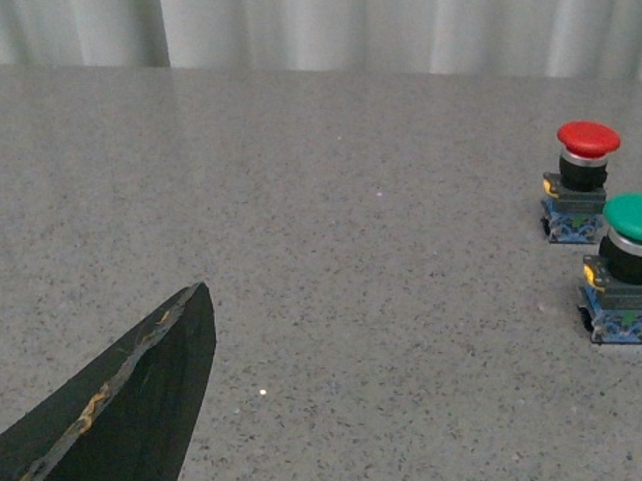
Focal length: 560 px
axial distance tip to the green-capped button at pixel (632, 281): 13.7 centimeters
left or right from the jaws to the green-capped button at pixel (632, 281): right
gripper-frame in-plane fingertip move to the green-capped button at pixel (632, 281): right by 12.0 centimeters, then down by 11.3 centimeters
